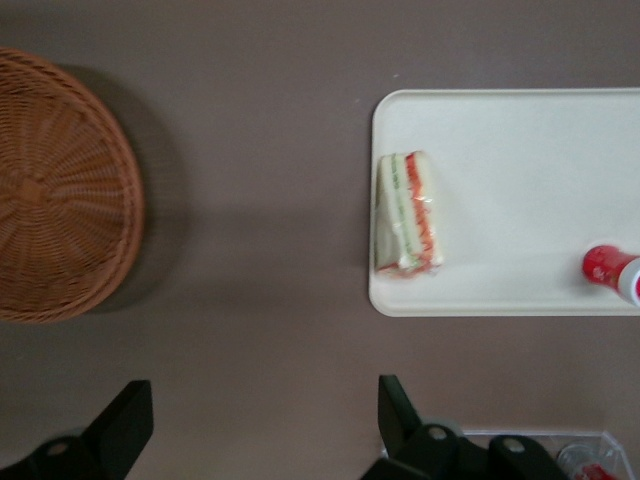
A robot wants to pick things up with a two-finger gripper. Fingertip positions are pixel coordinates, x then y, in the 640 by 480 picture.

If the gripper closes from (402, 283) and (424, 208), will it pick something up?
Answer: No

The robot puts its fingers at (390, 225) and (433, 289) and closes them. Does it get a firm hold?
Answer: No

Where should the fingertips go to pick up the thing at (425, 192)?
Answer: [[402, 280], [438, 202]]

